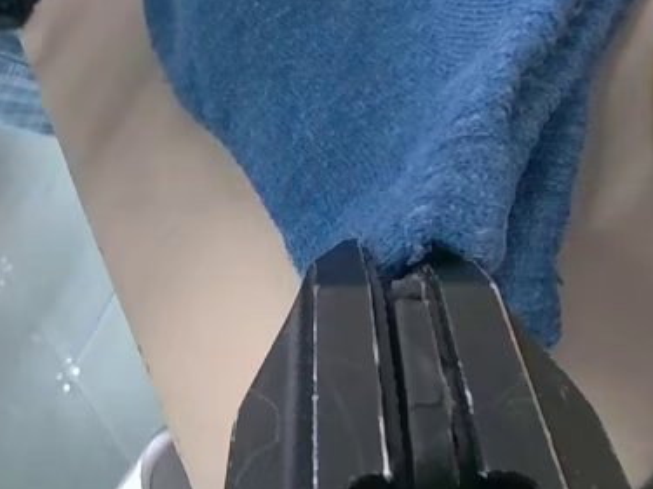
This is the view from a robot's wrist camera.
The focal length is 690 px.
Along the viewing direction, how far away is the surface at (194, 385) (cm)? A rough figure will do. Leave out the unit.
18

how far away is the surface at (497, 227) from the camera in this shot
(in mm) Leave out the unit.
95

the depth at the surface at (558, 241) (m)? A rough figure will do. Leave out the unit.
0.12

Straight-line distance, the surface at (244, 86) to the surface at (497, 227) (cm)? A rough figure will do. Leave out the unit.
8

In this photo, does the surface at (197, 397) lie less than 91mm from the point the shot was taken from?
No

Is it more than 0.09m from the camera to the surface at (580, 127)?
Yes

